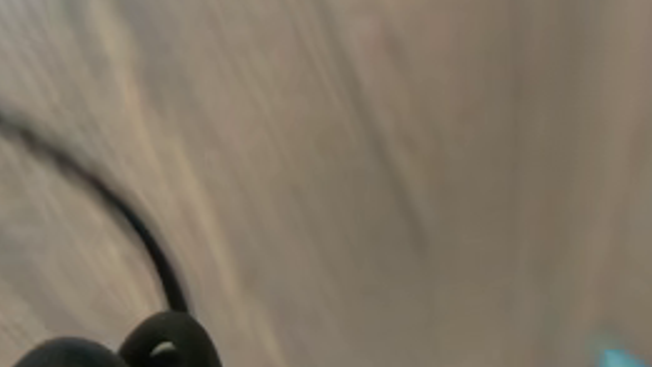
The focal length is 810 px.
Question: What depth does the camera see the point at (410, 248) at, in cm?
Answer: About 51.2 centimeters

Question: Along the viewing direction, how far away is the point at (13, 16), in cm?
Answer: About 23.0 centimeters

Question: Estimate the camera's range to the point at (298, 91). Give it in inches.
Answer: About 13.8 inches

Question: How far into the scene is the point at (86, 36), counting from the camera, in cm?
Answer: About 25.3 centimeters

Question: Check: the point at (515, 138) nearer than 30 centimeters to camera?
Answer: No

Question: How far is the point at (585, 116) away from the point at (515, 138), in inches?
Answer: About 3.7 inches

